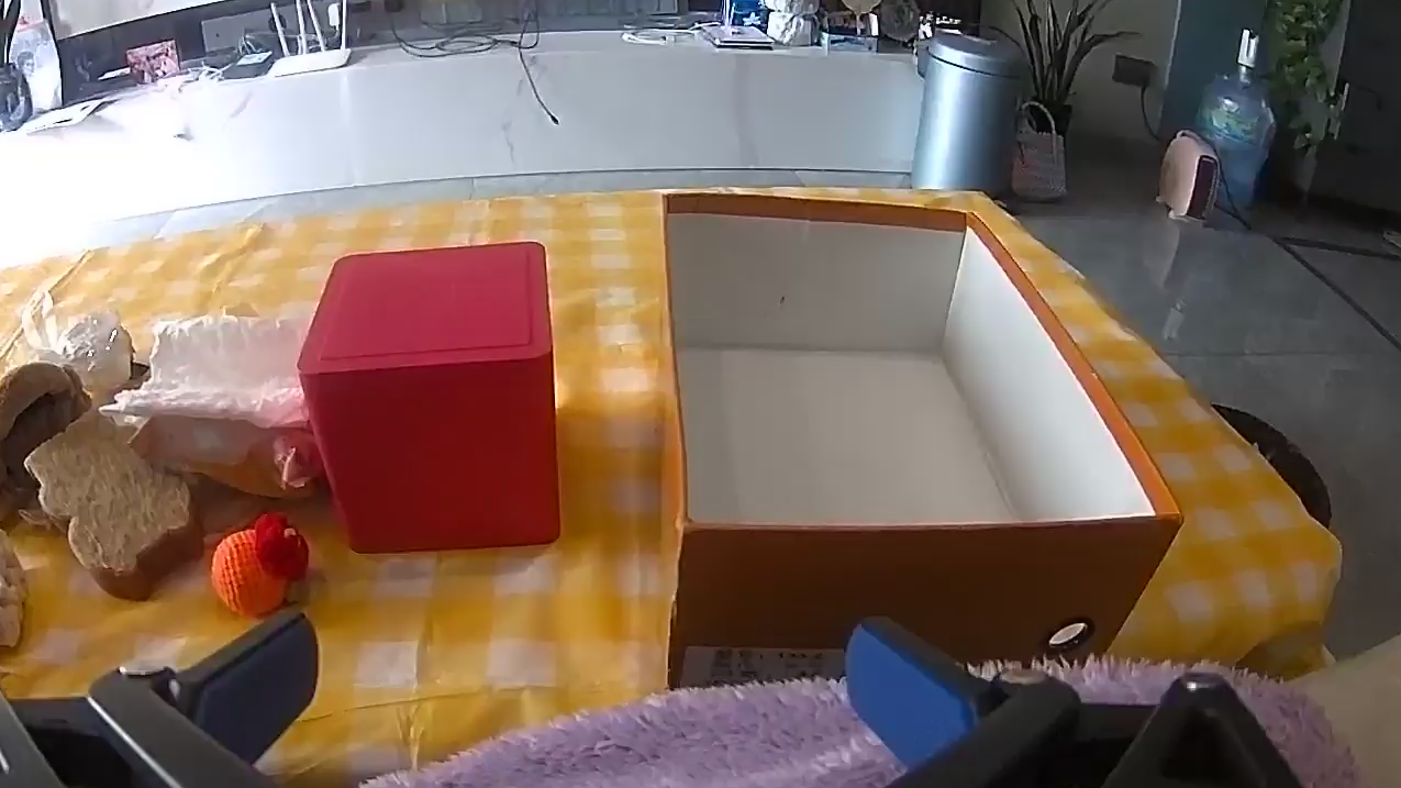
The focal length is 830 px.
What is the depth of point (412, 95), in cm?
177.6
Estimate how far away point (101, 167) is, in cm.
177.3
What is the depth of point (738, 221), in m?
0.51
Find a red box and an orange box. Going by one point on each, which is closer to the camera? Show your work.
Red box: pixel (430, 357), depth ~ 36.4 cm
Orange box: pixel (893, 436), depth ~ 49.5 cm
Compare the depths: 36.4 < 49.5
Closer to the camera: red box
